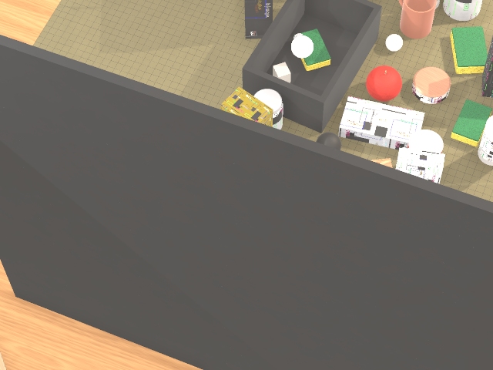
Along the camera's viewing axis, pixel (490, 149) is 2.61 meters out.
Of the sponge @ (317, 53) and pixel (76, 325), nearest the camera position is the sponge @ (317, 53).
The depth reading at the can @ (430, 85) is 2.72 meters.
